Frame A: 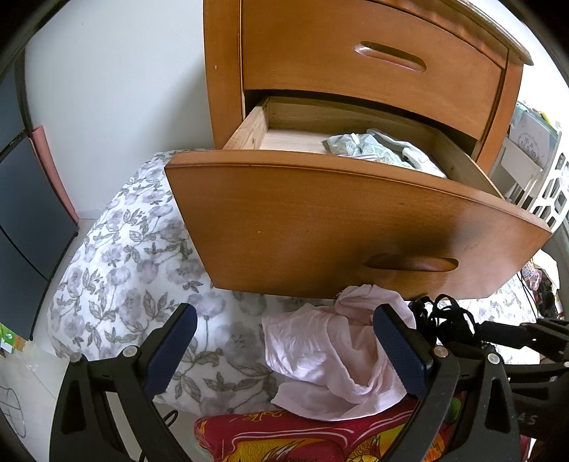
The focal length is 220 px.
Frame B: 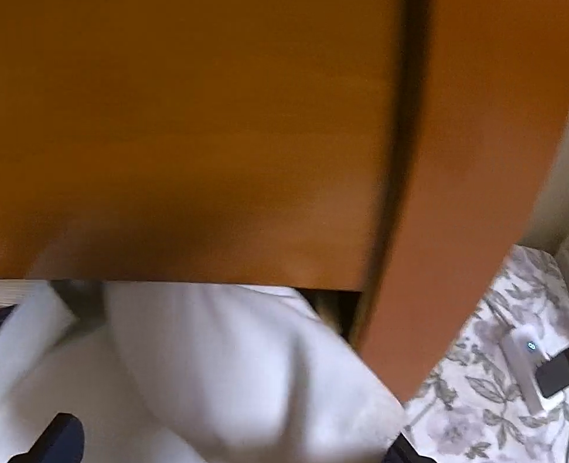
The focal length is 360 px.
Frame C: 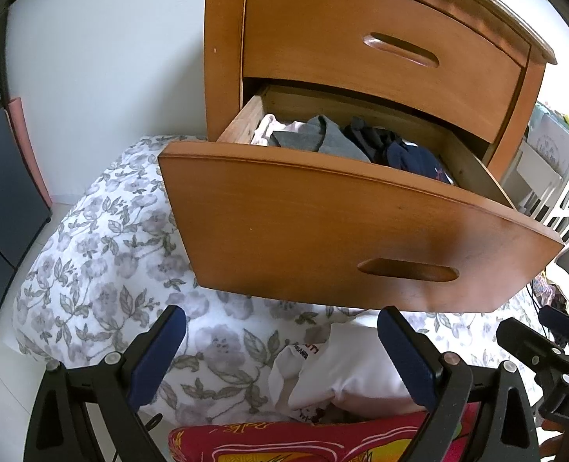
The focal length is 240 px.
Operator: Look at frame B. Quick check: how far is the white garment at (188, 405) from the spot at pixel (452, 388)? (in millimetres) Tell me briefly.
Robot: Around 361mm, point to point.
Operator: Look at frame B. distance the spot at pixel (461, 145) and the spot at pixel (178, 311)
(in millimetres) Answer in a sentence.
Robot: My estimate is 115mm.
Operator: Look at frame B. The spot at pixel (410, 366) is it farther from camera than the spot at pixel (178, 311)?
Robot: yep
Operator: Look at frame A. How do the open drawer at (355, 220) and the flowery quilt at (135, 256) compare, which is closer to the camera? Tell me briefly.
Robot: The open drawer, I think.
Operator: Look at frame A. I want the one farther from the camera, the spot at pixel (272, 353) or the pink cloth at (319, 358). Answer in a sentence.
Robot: The spot at pixel (272, 353) is deeper.
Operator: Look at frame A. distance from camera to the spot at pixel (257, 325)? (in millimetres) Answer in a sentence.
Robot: It's 317mm away.
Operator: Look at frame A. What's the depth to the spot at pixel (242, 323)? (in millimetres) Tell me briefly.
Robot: Approximately 317mm.
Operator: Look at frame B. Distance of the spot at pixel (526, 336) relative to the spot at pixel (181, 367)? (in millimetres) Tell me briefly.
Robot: Just about 448mm.
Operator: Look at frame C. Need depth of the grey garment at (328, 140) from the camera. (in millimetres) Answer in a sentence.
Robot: The camera is 252mm from the grey garment at (328, 140).
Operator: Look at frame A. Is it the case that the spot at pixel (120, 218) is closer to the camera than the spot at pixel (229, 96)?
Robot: nope
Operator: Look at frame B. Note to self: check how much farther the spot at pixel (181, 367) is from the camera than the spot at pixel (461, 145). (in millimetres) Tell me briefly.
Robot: Close to 40mm.
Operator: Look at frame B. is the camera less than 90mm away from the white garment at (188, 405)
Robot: nope
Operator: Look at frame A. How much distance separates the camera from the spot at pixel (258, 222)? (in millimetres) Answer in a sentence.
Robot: Its depth is about 140mm.
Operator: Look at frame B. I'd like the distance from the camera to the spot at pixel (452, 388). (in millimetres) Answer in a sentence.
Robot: Its depth is about 366mm.
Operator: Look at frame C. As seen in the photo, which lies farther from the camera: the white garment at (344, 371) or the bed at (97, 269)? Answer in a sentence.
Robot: The farther one is the bed.
